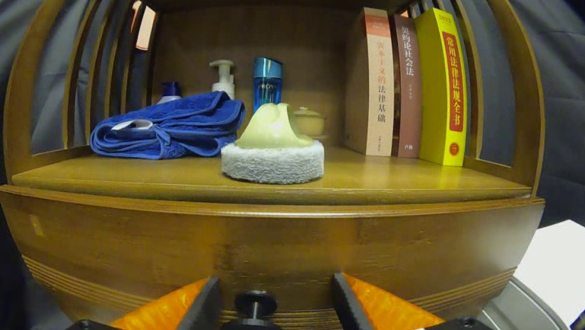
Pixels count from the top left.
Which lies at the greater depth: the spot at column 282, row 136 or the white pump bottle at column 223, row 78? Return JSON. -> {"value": "white pump bottle at column 223, row 78"}
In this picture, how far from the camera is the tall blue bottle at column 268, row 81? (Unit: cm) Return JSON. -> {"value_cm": 42.6}
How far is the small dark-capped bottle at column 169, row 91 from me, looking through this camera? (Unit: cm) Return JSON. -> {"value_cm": 43.3}
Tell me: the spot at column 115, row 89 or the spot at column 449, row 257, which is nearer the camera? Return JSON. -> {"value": "spot at column 449, row 257"}
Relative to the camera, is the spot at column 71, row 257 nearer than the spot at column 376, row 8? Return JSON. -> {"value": true}
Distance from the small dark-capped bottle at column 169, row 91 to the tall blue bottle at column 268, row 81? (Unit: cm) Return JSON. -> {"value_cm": 19.9}
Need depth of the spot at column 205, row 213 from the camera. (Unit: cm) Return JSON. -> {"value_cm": 12.5}
